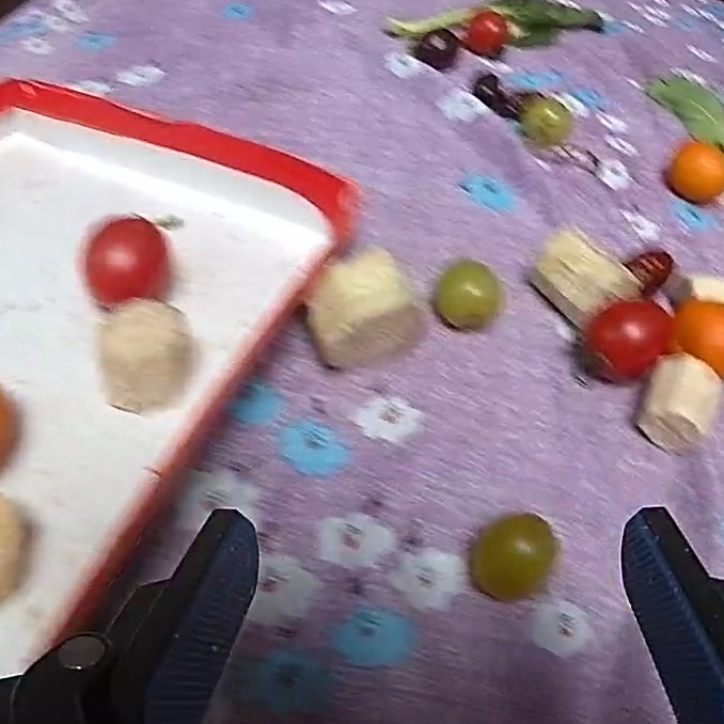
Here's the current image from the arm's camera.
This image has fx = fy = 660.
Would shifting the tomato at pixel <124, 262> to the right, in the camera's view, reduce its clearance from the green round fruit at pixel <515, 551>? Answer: yes
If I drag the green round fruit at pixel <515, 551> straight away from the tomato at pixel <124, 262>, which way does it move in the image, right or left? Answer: right
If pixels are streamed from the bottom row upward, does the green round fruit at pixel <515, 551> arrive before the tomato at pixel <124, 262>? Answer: yes
